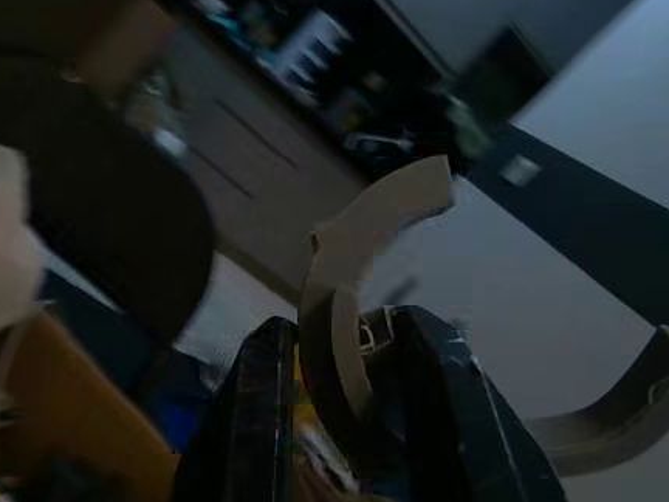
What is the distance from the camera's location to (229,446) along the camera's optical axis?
7.3 cm

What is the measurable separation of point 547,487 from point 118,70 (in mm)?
900

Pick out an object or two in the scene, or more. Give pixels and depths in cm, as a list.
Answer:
- clip (343, 293): 10.3 cm

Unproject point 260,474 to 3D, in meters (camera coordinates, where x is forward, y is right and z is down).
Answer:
(0.070, -0.008, 0.025)

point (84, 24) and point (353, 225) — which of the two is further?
point (84, 24)

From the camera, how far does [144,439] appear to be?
554 millimetres

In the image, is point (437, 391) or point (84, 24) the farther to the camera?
point (84, 24)

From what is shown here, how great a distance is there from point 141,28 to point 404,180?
33.41 inches

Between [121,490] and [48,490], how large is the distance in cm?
6.3

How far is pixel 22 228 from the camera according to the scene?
52.9 centimetres

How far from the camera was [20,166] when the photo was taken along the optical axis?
548mm

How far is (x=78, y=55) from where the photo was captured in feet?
2.689

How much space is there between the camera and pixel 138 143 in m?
0.816

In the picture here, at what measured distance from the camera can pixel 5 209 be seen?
1.677ft

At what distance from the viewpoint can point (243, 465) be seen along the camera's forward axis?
71mm

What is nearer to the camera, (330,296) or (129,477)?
(330,296)

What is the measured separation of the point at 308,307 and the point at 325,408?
0.057 feet

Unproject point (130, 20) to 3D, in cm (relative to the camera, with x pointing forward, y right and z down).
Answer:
(84.0, -27.9, -31.6)
